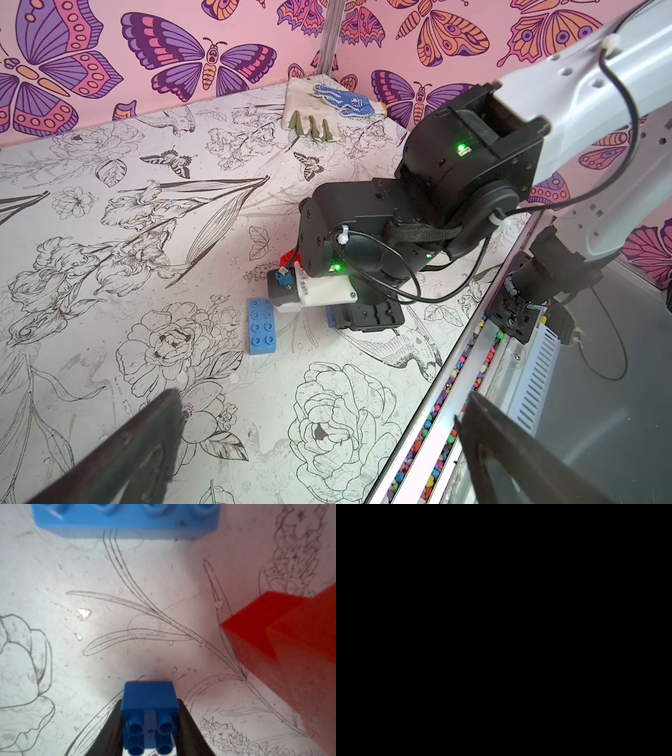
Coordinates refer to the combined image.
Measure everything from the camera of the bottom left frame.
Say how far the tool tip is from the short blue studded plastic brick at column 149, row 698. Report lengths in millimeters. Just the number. 17
